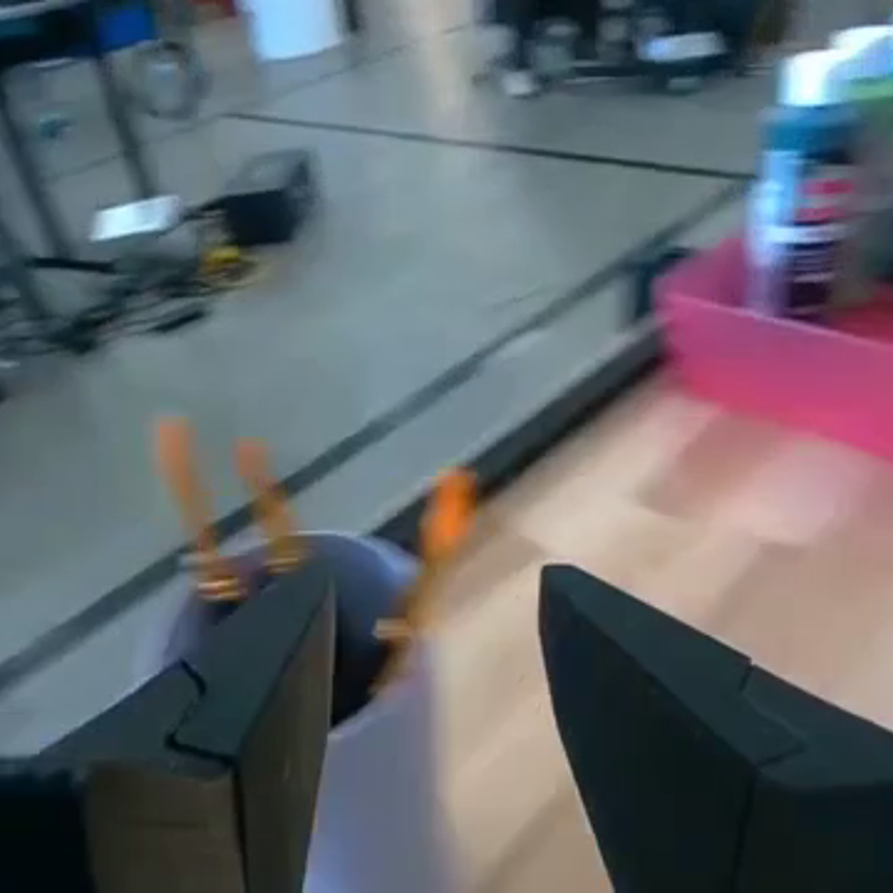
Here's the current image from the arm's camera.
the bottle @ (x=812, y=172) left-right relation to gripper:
Right.
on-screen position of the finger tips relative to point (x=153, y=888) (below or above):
Above.
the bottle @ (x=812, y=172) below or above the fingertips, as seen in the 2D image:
Above.
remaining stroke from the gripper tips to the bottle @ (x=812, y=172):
14.7 inches.
